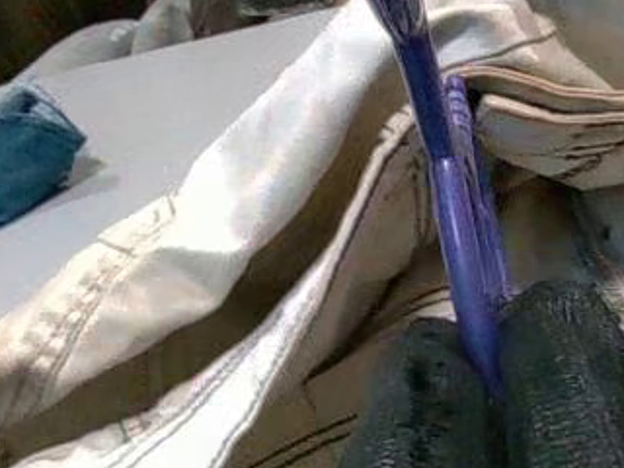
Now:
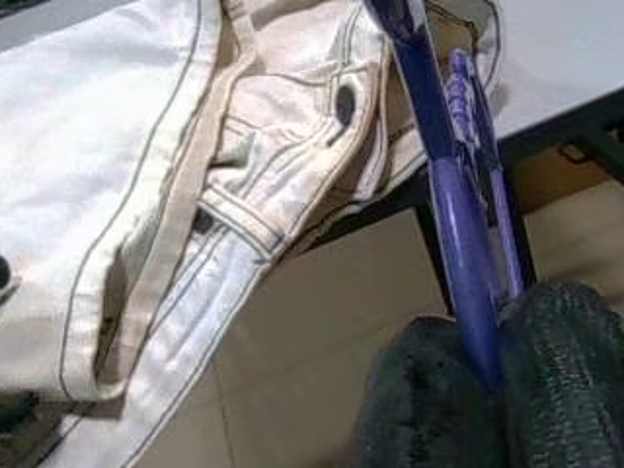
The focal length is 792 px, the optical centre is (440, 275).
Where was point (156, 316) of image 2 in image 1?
out of view
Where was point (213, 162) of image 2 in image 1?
hidden
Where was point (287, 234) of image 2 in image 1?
hidden
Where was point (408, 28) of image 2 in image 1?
on the gripper
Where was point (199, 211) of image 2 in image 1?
hidden
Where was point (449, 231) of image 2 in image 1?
on the gripper
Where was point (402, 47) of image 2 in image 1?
on the gripper
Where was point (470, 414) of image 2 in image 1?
on the gripper
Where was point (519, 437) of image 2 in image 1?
on the gripper
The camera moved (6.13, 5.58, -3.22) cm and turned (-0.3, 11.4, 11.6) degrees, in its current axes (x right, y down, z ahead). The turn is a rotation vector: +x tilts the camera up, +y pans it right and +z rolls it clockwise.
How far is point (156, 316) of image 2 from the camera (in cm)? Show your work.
Same point in image 1: out of view, so can't triangulate
Estimated depth ≈ 30.5 cm
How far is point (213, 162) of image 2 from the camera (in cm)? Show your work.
Same point in image 1: hidden, so can't triangulate
Estimated depth ≈ 33.5 cm
